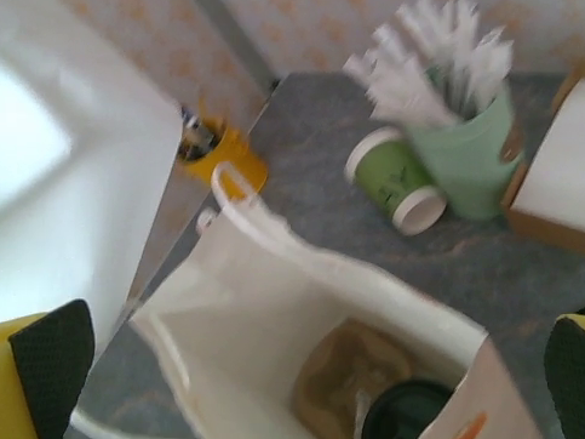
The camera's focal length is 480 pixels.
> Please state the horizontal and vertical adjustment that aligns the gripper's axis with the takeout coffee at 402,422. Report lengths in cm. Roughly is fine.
Right 6 centimeters, down 25 centimeters.
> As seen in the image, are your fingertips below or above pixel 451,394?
Above.
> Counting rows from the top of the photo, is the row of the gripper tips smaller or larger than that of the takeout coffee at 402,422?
Smaller.
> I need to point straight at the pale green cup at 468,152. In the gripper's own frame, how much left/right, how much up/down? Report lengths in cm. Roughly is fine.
Right 15 centimeters, down 13 centimeters.
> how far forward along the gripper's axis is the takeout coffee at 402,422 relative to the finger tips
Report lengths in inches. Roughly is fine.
~6 inches.
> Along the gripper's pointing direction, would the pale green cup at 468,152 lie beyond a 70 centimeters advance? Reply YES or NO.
NO.
